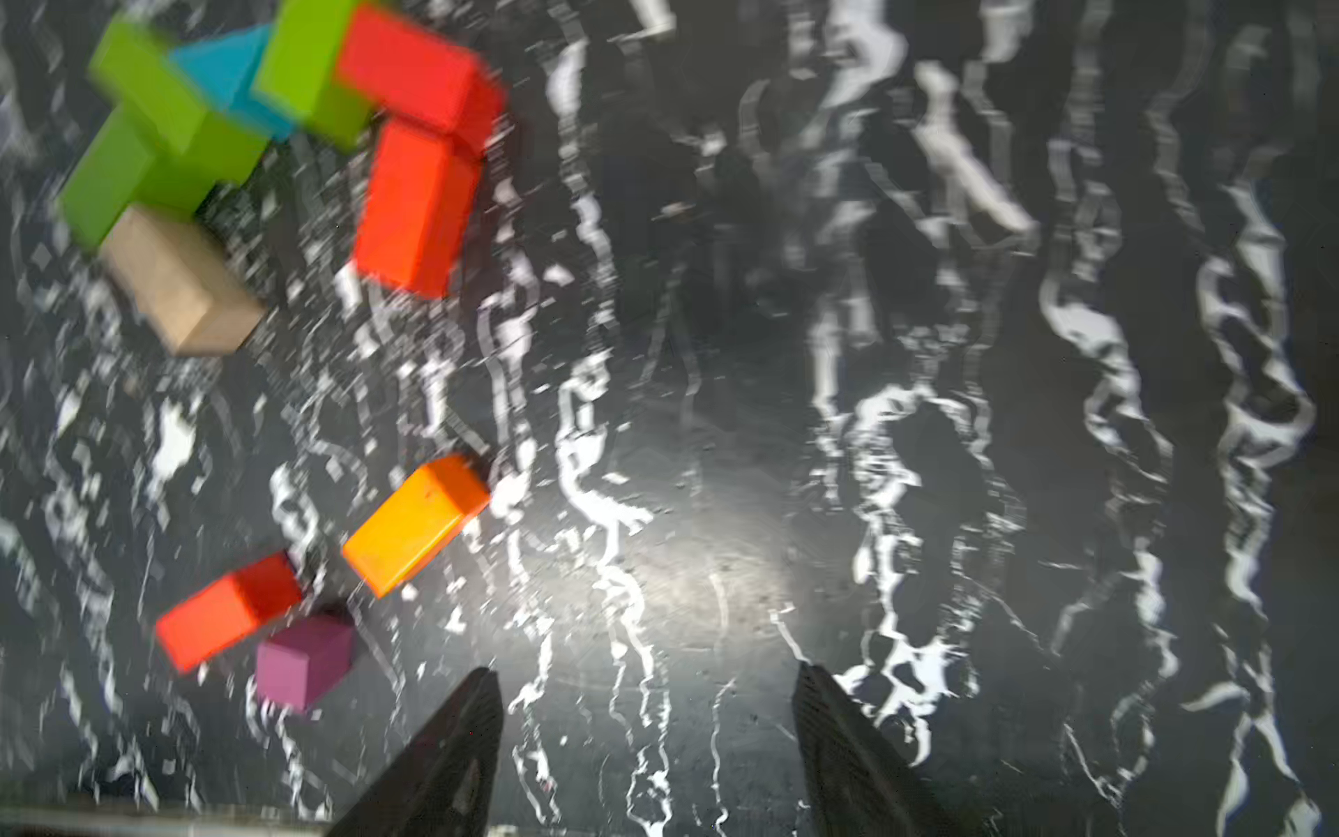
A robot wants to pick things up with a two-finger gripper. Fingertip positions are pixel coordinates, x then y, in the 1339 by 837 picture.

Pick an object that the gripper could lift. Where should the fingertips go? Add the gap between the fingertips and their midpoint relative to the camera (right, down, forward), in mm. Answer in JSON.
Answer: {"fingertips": [[397, 476], [464, 560]], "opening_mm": 53, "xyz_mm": [-113, 45, 239]}

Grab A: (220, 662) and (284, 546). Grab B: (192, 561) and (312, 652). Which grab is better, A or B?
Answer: A

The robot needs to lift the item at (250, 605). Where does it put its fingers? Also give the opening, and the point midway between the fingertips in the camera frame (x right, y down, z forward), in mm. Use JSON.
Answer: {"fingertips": [[225, 561], [271, 644]], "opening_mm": 51, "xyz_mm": [-228, 95, 264]}

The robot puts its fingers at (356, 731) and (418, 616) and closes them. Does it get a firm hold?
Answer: No

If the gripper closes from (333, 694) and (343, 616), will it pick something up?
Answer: Yes

